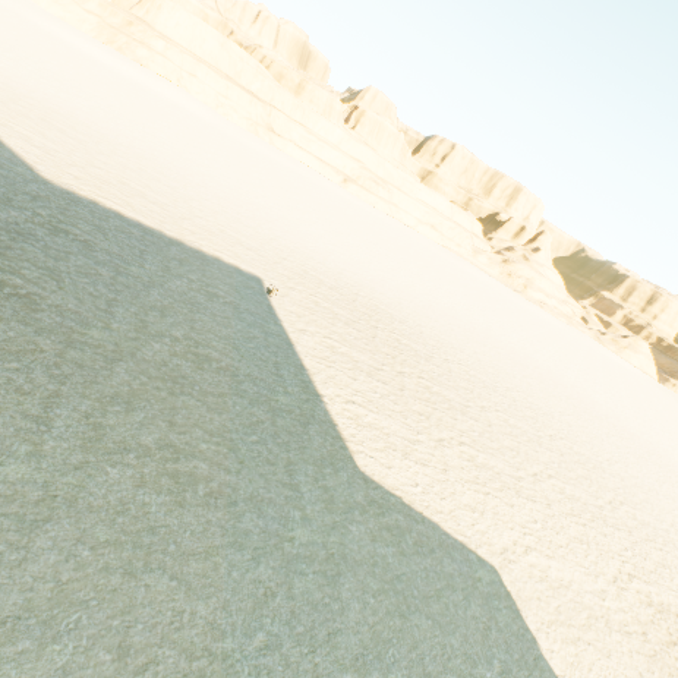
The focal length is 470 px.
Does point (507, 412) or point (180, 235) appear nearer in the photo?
point (180, 235)

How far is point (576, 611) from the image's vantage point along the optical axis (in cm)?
842

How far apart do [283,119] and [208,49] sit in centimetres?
1369

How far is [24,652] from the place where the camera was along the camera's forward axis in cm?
396

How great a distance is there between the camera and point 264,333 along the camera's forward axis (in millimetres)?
12676

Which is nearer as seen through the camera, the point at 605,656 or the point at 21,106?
the point at 605,656

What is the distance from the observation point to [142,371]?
8.48 m

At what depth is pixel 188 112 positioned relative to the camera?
55014 mm

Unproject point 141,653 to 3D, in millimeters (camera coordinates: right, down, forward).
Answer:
(-1905, 3052, 4352)

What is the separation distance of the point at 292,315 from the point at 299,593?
33.0 ft

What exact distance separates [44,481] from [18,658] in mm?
2097

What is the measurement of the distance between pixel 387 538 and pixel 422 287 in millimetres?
28441

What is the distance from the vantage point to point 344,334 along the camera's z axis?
16.0 meters

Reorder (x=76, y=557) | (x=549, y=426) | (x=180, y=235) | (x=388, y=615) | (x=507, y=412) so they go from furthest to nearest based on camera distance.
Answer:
(x=549, y=426) → (x=507, y=412) → (x=180, y=235) → (x=388, y=615) → (x=76, y=557)

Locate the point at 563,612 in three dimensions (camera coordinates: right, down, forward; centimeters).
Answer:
(425, 518, 817)

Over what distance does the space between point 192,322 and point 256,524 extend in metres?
5.89

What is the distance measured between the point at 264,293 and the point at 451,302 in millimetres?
23438

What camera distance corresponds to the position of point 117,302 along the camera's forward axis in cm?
1022

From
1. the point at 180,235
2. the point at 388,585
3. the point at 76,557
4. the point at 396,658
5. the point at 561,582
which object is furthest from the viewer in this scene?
the point at 180,235

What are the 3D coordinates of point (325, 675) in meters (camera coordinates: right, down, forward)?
(-0.15, 3.83, 4.98)

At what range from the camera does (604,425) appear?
25582 millimetres

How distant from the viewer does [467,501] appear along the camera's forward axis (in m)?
10.1

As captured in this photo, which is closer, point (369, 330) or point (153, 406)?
point (153, 406)
